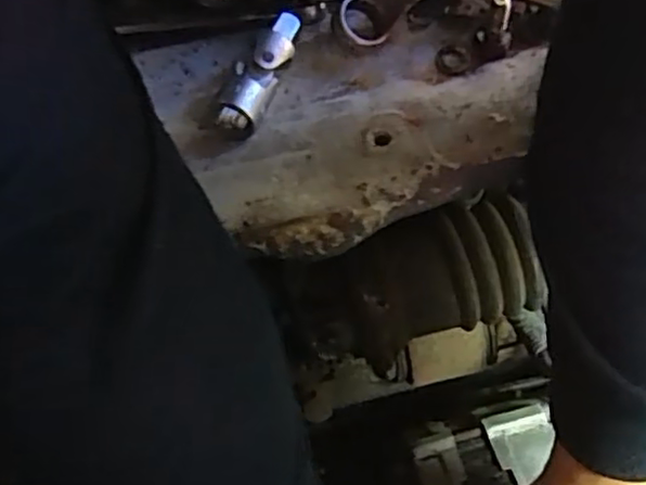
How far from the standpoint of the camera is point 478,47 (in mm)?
355

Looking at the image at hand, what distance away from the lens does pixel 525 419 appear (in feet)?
1.460

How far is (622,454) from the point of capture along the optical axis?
0.280m

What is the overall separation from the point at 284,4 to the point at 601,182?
0.642 feet

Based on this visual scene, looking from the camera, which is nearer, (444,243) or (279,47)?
(279,47)

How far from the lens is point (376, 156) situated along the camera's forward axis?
31.5cm

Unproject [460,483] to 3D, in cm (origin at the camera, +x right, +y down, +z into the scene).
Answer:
(8.4, 14.3, 42.7)

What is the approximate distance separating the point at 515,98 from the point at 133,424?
218mm

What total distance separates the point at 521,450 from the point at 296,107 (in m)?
0.253

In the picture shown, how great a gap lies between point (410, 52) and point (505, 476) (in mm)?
257

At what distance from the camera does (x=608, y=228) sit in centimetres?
26.7

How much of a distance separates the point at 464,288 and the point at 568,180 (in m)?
0.150

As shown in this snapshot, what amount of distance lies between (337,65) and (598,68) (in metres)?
0.141

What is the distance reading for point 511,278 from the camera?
425 mm

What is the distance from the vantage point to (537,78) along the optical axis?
0.331 metres

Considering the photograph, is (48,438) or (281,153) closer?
(48,438)

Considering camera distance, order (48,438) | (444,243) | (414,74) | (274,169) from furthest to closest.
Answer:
(444,243), (414,74), (274,169), (48,438)

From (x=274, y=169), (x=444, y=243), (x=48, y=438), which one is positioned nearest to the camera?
(x=48, y=438)

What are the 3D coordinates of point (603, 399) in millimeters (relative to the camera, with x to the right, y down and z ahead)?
(112, 62, 275)

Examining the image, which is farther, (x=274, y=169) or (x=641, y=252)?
(x=274, y=169)

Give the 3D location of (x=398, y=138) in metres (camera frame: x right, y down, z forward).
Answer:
(0.036, -0.049, 0.321)

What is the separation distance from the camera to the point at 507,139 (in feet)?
1.039

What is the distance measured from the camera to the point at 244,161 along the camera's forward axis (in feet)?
1.060
